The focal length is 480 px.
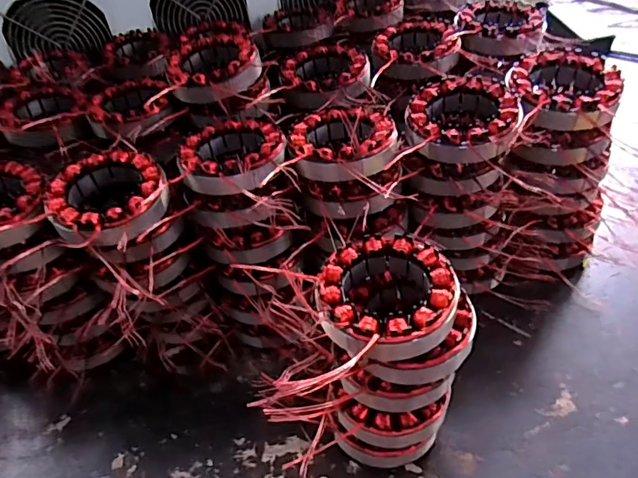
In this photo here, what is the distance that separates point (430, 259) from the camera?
0.32m

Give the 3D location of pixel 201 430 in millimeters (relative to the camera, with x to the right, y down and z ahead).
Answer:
(-101, 164, 406)

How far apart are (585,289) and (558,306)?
0.04m

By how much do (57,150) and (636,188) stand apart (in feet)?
2.08

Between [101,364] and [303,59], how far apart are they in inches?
14.00

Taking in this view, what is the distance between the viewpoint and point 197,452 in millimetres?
391

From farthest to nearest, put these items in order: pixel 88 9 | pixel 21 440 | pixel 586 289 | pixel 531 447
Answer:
pixel 88 9, pixel 586 289, pixel 21 440, pixel 531 447

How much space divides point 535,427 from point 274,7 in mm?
555

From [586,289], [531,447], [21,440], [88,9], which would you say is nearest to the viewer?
[531,447]

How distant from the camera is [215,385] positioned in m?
0.44

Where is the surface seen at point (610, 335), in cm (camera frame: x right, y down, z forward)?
(26.5, 8.8, 44.1)

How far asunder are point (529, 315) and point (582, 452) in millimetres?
131

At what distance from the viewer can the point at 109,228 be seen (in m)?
0.34

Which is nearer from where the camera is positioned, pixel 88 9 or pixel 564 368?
pixel 564 368

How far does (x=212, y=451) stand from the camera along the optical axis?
39.1 centimetres

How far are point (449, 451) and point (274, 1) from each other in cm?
55.1

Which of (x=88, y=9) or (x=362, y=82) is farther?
(x=88, y=9)

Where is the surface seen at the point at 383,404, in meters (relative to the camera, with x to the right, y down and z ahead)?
(0.045, 0.118, 0.340)

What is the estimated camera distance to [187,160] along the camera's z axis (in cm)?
37.1

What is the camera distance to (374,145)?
0.37 metres

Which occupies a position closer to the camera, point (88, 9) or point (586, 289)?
point (586, 289)

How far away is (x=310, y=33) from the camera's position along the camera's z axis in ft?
1.85

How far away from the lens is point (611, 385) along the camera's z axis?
15.91 inches
